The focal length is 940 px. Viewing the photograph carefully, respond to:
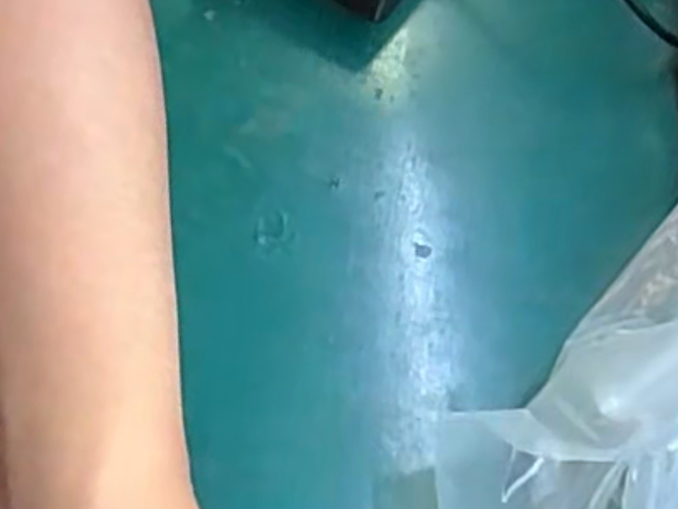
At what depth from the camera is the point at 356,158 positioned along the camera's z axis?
324 mm

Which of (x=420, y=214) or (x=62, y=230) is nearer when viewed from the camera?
(x=62, y=230)

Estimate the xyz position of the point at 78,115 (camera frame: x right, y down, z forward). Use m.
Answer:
(-0.068, -0.036, 0.237)

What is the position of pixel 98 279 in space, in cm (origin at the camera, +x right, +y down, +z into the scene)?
(-5.8, 0.6, 22.4)

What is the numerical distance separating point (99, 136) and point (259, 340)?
0.084 m

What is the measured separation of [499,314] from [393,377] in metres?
0.041

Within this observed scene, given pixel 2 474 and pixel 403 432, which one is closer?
pixel 2 474

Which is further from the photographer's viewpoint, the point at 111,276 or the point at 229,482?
the point at 229,482

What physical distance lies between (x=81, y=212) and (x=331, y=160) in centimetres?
11.1

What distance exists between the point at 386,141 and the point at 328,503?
0.125 meters

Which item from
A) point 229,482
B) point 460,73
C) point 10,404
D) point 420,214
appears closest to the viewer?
point 10,404

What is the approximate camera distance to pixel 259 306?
0.964 feet

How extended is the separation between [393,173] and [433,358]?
0.066 meters

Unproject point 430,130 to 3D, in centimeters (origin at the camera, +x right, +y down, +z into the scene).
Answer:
(3.2, -4.5, 33.8)

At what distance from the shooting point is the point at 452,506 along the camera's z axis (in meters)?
0.279

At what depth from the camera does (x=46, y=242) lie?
8.99 inches

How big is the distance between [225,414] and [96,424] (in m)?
0.074

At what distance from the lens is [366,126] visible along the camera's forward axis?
1.088ft

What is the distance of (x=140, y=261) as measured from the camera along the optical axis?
0.753 ft

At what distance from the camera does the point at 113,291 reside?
0.734 ft

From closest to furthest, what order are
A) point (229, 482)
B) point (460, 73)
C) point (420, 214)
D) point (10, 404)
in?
point (10, 404)
point (229, 482)
point (420, 214)
point (460, 73)

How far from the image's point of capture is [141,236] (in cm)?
23.4

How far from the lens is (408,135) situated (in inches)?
13.18
